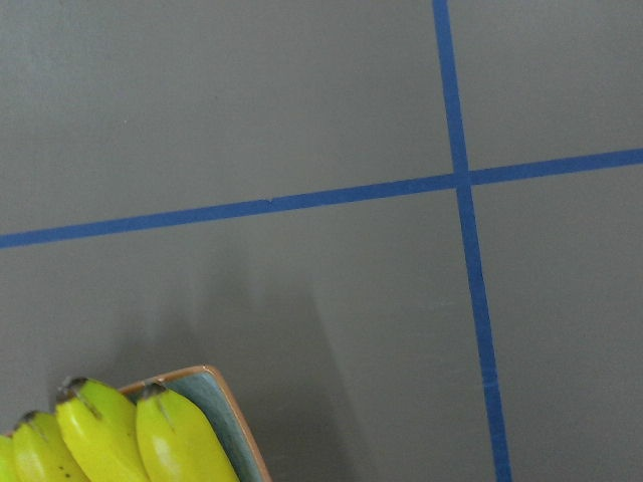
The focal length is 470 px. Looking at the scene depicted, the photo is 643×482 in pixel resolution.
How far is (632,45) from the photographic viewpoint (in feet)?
1.057

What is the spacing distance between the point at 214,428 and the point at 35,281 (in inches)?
7.58

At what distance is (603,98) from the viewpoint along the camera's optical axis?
32.3 cm

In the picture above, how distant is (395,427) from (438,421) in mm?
30

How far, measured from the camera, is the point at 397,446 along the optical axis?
1.072ft

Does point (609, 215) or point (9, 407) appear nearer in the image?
point (609, 215)

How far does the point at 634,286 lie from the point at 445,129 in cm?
16.8

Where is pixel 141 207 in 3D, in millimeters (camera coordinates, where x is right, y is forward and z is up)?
(-136, 353, 27)

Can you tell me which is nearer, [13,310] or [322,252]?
[322,252]

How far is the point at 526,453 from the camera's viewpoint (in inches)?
12.53

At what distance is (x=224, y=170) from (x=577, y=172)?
0.823ft

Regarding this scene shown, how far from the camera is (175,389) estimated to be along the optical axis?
11.38 inches

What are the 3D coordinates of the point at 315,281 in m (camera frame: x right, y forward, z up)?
(-0.004, 0.337, -0.028)

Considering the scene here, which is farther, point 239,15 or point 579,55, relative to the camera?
point 239,15

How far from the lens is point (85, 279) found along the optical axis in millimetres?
355

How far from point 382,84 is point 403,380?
0.696 feet

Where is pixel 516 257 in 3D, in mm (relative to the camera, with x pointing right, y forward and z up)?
(136, 324, -10)

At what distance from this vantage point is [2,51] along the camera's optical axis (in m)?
0.370

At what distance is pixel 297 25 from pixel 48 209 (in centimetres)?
23.7

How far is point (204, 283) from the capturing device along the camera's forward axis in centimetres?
34.6

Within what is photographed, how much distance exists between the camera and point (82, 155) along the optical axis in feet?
1.179
